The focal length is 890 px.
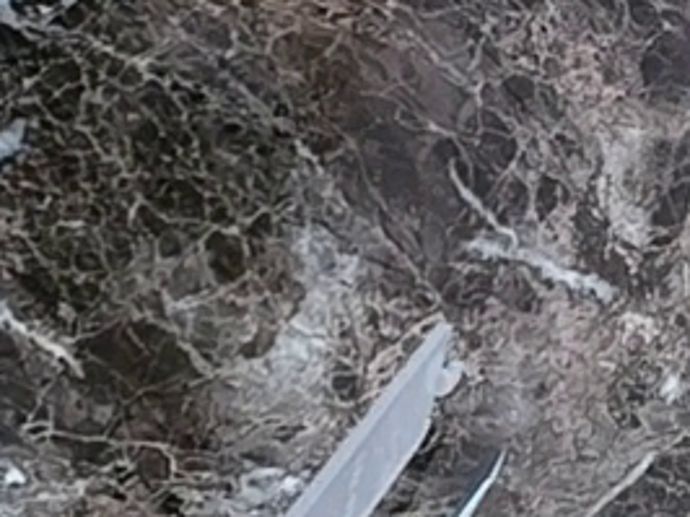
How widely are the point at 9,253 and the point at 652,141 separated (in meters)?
0.155

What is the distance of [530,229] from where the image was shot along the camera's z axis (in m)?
0.205

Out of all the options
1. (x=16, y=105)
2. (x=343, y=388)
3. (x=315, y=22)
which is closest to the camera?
(x=16, y=105)

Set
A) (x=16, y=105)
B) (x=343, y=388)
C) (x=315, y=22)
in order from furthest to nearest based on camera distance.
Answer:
(x=343, y=388) → (x=315, y=22) → (x=16, y=105)

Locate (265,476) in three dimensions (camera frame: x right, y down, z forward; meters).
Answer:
(-0.017, 0.048, 0.191)

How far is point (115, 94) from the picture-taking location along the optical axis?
0.160 m

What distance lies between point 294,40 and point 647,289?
0.116 meters

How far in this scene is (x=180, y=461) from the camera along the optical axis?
182 mm

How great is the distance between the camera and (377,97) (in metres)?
0.182

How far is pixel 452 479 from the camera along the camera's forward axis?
0.213m

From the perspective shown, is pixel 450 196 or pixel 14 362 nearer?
pixel 14 362

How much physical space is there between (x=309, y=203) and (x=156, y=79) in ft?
0.133

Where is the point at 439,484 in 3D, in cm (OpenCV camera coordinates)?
(2.4, 5.5, 21.1)

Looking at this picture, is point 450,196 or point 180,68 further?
point 450,196

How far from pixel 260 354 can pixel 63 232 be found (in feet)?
0.160

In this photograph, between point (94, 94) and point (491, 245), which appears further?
point (491, 245)

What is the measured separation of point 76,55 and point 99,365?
0.061m

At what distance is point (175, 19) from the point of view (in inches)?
6.35

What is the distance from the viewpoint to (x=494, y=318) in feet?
0.677

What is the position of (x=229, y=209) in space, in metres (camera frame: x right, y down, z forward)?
(-0.023, -0.010, 0.174)

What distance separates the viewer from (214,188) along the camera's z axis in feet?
0.564

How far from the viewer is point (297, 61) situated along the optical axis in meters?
0.173

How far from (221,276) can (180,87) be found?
3.9cm
